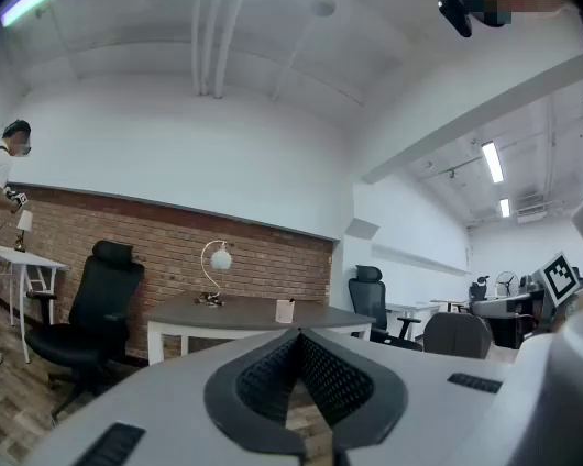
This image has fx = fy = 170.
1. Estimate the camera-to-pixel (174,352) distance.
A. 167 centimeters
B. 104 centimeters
B.
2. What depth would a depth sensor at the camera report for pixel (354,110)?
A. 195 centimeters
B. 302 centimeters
A.
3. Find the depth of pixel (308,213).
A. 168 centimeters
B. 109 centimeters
A.
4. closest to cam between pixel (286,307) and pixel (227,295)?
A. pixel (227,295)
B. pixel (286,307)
B.
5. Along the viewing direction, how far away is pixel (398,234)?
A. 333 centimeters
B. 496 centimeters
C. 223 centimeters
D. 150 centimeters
C.
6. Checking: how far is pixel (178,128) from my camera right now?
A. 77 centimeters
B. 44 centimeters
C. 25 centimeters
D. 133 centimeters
D.
